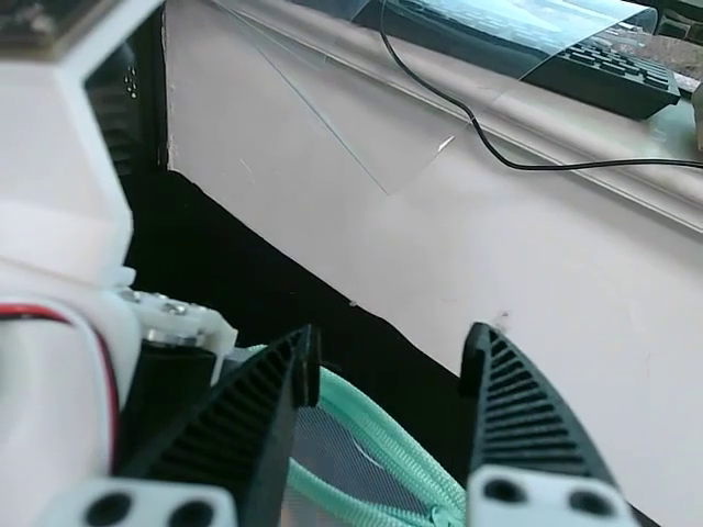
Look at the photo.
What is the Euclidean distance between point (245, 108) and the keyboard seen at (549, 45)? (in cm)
33.5 cm

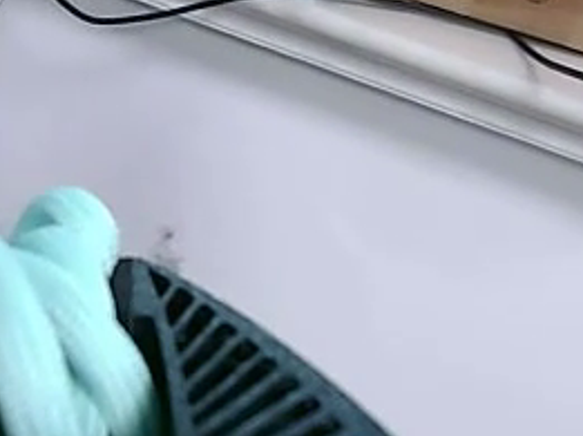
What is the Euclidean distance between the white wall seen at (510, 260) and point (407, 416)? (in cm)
11.8 cm

